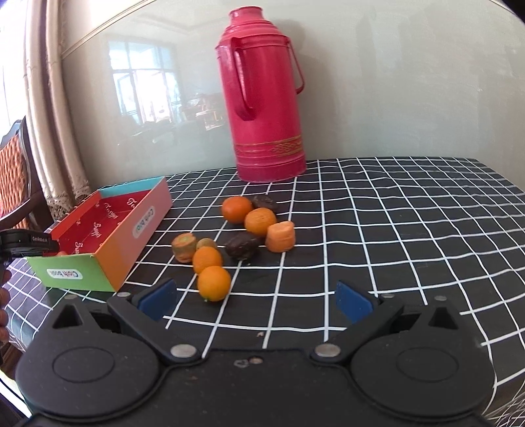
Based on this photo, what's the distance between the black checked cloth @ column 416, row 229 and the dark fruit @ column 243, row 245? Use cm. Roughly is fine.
22 centimeters
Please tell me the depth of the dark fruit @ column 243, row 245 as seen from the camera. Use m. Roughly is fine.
0.26 meters
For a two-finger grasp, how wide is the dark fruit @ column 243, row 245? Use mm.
36 millimeters
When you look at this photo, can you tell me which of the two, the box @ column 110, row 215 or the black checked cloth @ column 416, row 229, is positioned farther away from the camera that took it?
the box
